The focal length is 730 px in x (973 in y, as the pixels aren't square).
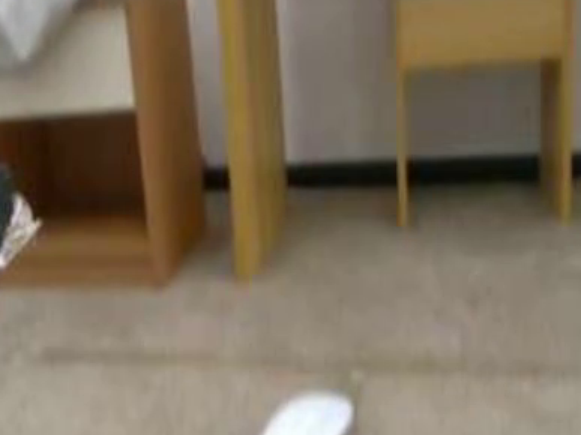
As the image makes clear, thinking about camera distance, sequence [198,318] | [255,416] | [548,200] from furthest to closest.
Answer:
1. [548,200]
2. [198,318]
3. [255,416]

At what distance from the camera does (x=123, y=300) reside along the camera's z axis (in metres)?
1.397

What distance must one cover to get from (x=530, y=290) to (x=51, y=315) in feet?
2.834

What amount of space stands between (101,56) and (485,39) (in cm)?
74.1

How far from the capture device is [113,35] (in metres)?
1.341

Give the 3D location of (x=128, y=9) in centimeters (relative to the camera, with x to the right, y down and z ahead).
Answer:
(-30.0, -28.9, 133.0)

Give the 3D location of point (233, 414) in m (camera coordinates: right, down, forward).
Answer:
(-0.082, 0.210, 1.043)

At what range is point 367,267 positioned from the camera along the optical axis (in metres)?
1.404

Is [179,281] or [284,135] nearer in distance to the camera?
[179,281]

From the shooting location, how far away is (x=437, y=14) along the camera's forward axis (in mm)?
1449

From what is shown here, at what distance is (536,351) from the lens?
3.616 feet

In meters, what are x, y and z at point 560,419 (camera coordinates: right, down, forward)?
(0.349, 0.196, 0.970)

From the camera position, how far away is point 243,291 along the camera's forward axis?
1.370m

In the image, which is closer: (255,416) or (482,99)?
(255,416)

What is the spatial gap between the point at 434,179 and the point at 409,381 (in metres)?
0.741

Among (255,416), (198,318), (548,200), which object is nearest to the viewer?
(255,416)

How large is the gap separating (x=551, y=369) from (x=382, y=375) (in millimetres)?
238

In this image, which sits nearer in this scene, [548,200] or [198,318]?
[198,318]

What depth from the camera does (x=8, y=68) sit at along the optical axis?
133.3 centimetres

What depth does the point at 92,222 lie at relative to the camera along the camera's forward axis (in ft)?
5.029

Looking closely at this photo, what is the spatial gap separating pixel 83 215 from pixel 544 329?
95.4 cm

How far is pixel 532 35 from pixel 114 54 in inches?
31.38

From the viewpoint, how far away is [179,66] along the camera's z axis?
1.575 meters
